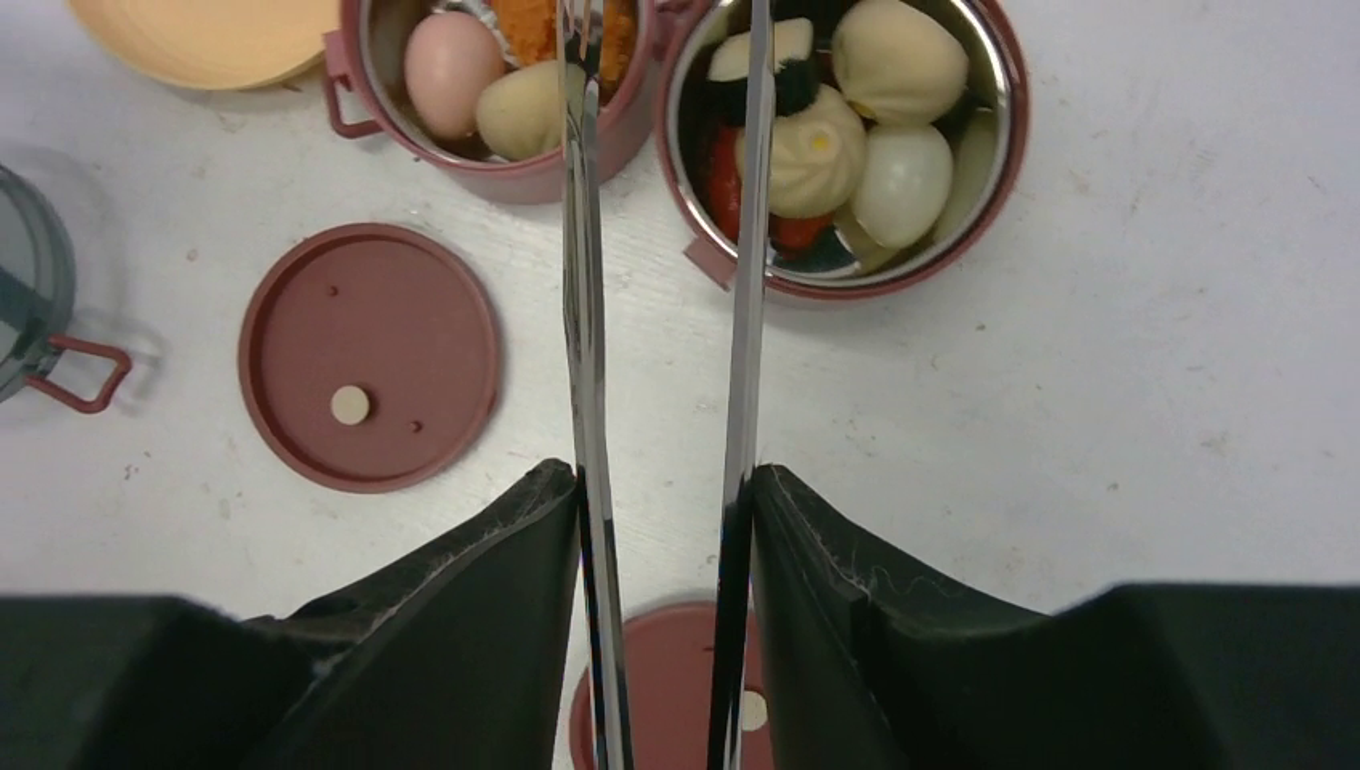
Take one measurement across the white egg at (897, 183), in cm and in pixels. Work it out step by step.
Actual span ≈ 3.9 cm
Endpoints: (863, 175), (947, 196)
Span in the image = √((947 − 863)² + (196 − 175)²) = 87 px
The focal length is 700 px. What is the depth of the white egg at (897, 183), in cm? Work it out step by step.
Distance from the camera = focal length × actual span / span in the image = 700 × 3.9 / 87 = 31.4 cm
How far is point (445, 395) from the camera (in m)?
0.378
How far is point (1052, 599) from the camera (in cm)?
35.9
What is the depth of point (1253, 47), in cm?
34.5
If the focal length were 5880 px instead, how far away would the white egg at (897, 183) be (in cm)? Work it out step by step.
Distance from the camera = focal length × actual span / span in the image = 5880 × 3.9 / 87 = 263.6 cm
